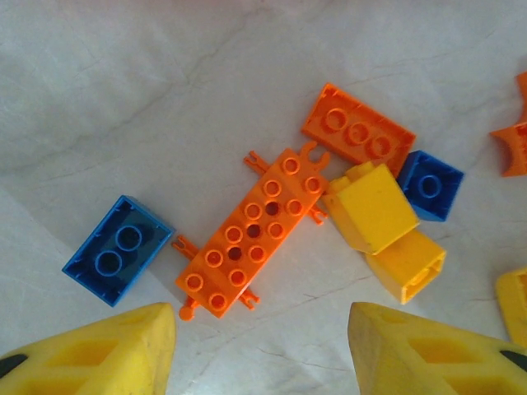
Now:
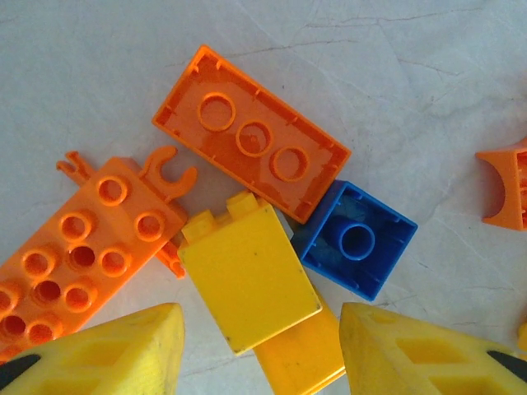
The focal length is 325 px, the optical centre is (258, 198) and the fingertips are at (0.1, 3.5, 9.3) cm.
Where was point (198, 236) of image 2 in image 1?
[342, 187]
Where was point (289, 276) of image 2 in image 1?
[399, 204]
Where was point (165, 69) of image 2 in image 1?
[298, 99]
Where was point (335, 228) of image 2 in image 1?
[414, 180]
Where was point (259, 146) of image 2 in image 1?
[362, 137]
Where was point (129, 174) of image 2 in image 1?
[297, 157]
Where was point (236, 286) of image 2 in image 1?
[370, 211]
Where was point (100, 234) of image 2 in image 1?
[284, 193]
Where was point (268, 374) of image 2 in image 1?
[389, 271]
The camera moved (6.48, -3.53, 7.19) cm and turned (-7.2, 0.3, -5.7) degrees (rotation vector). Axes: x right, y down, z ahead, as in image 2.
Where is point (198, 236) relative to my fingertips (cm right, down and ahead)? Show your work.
Same point in image 1: (342, 187)
Lens distortion: small
Corrected for the turn = (342, 187) rotated by (7.2, -0.3, 5.7) degrees = (344, 154)
Disparity in x = 344 - 198 = 146 px
Pixels from centre = 344 - 258 = 86 px
Depth = (focal length · move right - pixels from centre · move ahead) / disparity = (325 · 6.48 - 86 · 7.19) / 146 = (2106 - 618.34) / 146 = 1487.66 / 146 = 10.2 cm
Right of the camera = (x - centre x) · depth / focal length = (198 - 258) · 10.2 / 325 = -1.9 cm
Down from the camera = (y - centre y) · depth / focal length = (236 - 198) · 10.2 / 325 = 1.2 cm
From the fingertips = (right, down, depth) - fingertips = (-1.9, 1.2, 10.2) - (0.1, 3.5, 9.3) = (-2.0, -2.3, 0.9) cm
Would closing now pinch that exact spot? no
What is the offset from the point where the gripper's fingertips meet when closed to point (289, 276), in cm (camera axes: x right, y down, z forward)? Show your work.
Same point in image 1: (399, 204)
Lens distortion: small
Corrected for the turn = (399, 204) rotated by (7.2, -0.3, 5.7) degrees = (398, 177)
Disparity in x = 398 - 289 = 109 px
Pixels from centre = 398 - 258 = 140 px
Depth = (focal length · move right - pixels from centre · move ahead) / disparity = (325 · 6.48 - 140 · 7.19) / 109 = (2106 - 1006.6) / 109 = 1099.4 / 109 = 10.1 cm
Right of the camera = (x - centre x) · depth / focal length = (289 - 258) · 10.1 / 325 = 1.0 cm
Down from the camera = (y - centre y) · depth / focal length = (276 - 198) · 10.1 / 325 = 2.4 cm
From the fingertips = (right, down, depth) - fingertips = (1.0, 2.4, 10.1) - (0.1, 3.5, 9.3) = (0.9, -1.1, 0.8) cm
Would closing now pinch that exact spot? maybe
